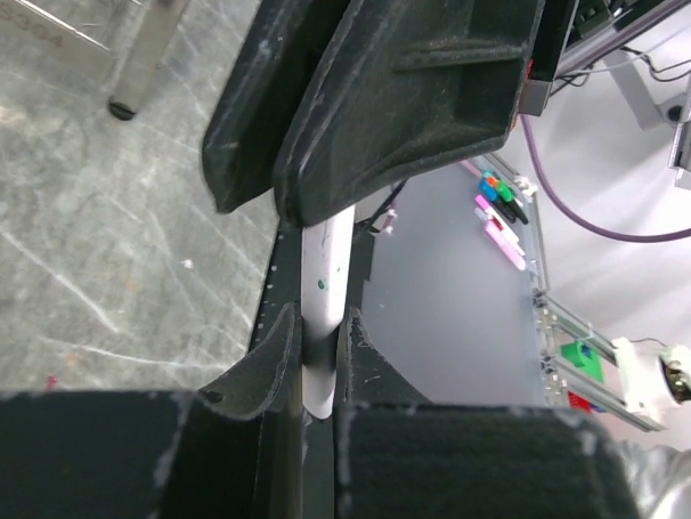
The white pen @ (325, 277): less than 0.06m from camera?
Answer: No
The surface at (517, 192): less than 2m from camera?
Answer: Yes
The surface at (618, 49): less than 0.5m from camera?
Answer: No
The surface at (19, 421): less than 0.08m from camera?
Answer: Yes
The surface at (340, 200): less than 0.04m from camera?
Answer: No
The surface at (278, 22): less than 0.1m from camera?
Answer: Yes
